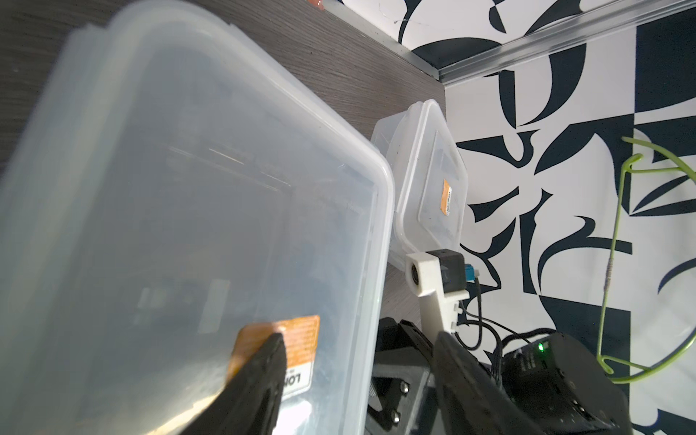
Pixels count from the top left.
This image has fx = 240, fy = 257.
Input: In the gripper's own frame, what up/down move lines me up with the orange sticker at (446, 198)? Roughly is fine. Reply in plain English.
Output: Move the gripper 0.04 metres down.
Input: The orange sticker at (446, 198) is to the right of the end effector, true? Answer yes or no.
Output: Yes.
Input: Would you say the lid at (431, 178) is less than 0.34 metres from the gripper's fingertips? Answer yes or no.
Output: Yes.
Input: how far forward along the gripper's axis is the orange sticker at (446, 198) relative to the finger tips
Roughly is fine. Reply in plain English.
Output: Roughly 0.22 metres.
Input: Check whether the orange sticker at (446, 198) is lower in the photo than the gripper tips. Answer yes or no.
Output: No.
